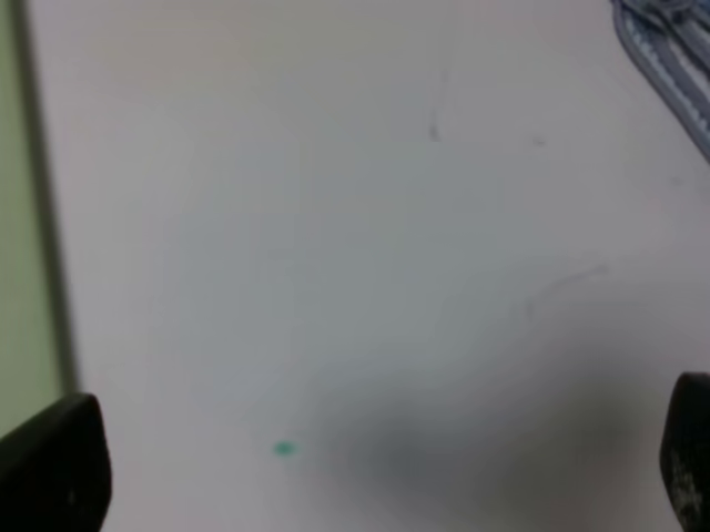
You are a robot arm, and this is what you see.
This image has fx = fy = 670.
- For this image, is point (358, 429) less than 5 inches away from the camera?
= No.
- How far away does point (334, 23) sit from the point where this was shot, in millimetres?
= 341
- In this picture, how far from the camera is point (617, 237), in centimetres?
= 37.0
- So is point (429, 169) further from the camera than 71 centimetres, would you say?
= No.
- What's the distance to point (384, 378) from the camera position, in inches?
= 12.9
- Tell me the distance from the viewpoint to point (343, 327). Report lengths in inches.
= 12.8
